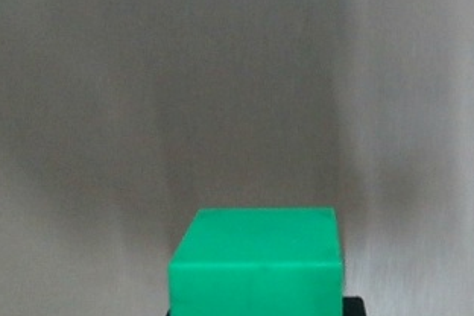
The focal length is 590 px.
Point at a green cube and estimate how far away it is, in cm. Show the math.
Position in the image: (252, 272)
Endpoints: (170, 312), (341, 312)
Apparent size = 341 − 170 = 171 px
Actual size ≈ 3.4 cm
Depth = focal length × actual size ÷ apparent size = 590 × 3.4 ÷ 171 = 11.7 cm
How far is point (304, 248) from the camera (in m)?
0.126
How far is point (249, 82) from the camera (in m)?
0.169
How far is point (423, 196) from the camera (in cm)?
17.4
